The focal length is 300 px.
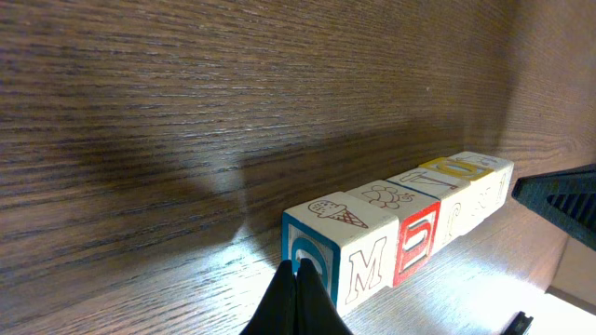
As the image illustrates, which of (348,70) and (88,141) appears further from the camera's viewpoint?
(348,70)

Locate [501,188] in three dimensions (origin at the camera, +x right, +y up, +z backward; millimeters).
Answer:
(118, -12, -175)

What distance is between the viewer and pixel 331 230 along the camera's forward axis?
0.099m

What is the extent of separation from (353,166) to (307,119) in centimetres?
3.5

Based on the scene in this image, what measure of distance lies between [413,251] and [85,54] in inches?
4.82

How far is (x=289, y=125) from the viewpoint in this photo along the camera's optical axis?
10.4 cm

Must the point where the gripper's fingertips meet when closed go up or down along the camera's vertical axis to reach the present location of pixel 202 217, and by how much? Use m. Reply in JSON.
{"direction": "up", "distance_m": 0.019}

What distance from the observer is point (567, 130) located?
40.4 cm

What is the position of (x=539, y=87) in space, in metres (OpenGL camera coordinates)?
(0.222, 0.074, -0.276)

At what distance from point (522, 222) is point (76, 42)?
0.468 m

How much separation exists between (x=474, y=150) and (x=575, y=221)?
0.242 feet

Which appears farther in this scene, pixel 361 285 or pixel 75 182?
pixel 361 285

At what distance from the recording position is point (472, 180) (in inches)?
5.82

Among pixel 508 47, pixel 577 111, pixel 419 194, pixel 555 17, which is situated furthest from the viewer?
pixel 577 111

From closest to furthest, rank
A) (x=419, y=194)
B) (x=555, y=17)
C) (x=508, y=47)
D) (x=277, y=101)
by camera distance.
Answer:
(x=277, y=101)
(x=419, y=194)
(x=508, y=47)
(x=555, y=17)

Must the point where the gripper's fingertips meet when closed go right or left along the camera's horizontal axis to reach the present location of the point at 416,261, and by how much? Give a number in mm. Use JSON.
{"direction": "right", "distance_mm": 50}

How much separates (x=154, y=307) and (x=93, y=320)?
15 millimetres

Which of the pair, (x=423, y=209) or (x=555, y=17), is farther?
(x=555, y=17)

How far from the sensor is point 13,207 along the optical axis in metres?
0.063

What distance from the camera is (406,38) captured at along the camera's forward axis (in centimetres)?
13.2

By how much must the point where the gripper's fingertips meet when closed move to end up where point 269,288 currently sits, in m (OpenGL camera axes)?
(-0.006, 0.004, 0.022)

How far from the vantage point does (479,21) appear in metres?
0.171

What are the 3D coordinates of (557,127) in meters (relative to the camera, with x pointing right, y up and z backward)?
(0.313, 0.049, -0.361)

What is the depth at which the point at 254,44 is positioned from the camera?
88 millimetres

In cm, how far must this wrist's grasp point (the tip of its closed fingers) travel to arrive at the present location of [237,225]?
2.5

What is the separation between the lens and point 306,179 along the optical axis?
0.115m
